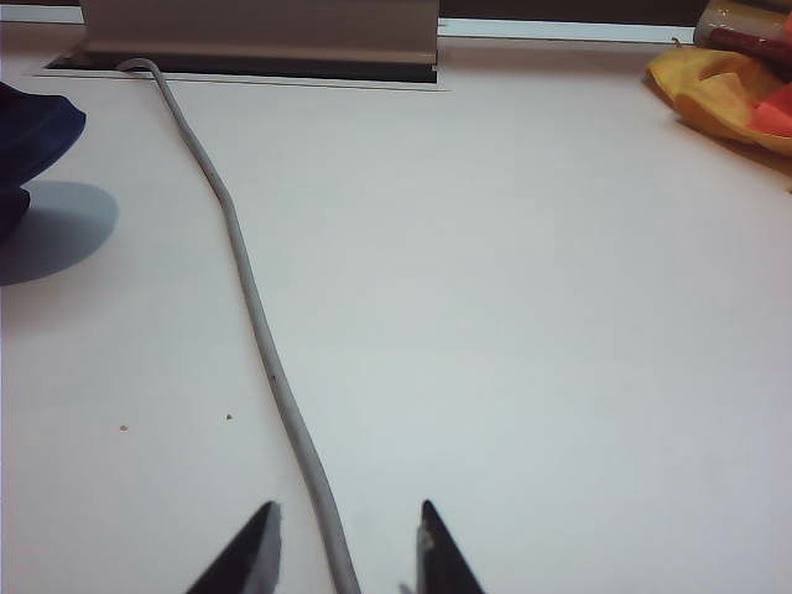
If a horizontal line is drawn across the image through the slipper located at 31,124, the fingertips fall below it.
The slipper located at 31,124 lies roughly 10.6 inches from the fingertips.
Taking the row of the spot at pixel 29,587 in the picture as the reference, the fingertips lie above it.
